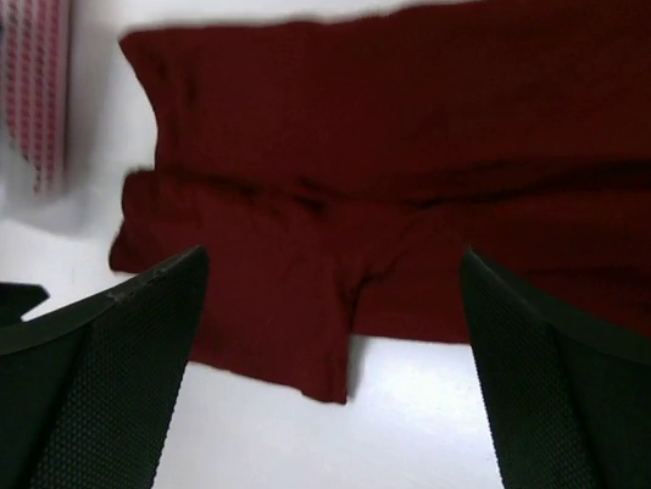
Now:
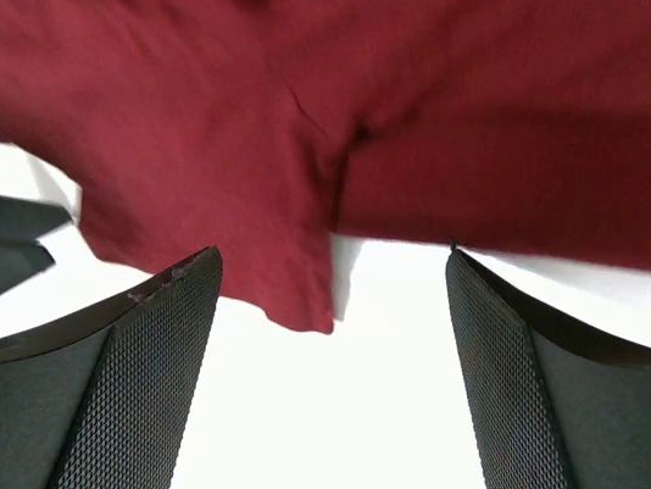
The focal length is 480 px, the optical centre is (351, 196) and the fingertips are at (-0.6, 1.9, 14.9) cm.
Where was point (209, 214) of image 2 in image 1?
[274, 324]
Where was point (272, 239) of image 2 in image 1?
[313, 338]
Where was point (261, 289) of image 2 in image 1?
[301, 374]
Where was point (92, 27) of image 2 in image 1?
[223, 214]
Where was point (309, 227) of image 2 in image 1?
[337, 328]
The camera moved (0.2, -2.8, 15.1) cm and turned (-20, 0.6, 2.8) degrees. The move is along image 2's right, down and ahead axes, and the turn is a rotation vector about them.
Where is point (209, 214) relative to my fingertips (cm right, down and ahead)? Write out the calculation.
Same point in image 1: (274, 324)
Lens distortion: small
Without the rotation = (274, 324) rotated by (20, -0.6, -2.8) degrees = (273, 157)
Disparity in x = 273 - 209 = 64 px
Pixels from centre = 273 - 351 = -78 px
Depth = (focal length * move right - pixels from centre * move ahead) / disparity = (480 * 0.2 - (-78) * 15.1) / 64 = (96 - (-1177.8)) / 64 = 1273.8 / 64 = 19.9 cm
Right of the camera = (x - centre x) * depth / focal length = (209 - 351) * 19.9 / 480 = -5.9 cm
Down from the camera = (y - centre y) * depth / focal length = (214 - 196) * 19.9 / 480 = 0.7 cm
Offset = (right, down, depth) - fingertips = (-5.9, 0.7, 19.9) - (-0.6, 1.9, 14.9) = (-5.3, -1.2, 5.0) cm
Between the fingers? no
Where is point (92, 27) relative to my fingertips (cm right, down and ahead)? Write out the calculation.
Same point in image 1: (223, 214)
Lens distortion: small
Without the rotation = (223, 214) rotated by (20, -0.6, -2.8) degrees = (208, 48)
Disparity in x = 208 - 92 = 116 px
Pixels from centre = 208 - 351 = -143 px
Depth = (focal length * move right - pixels from centre * move ahead) / disparity = (480 * 0.2 - (-143) * 15.1) / 116 = (96 - (-2159.3)) / 116 = 2255.3 / 116 = 19.4 cm
Right of the camera ~ -10.6 cm
Down from the camera ~ -7.0 cm
Offset = (right, down, depth) - fingertips = (-10.6, -7.0, 19.4) - (-0.6, 1.9, 14.9) = (-10.0, -8.9, 4.5) cm
Between the fingers? no
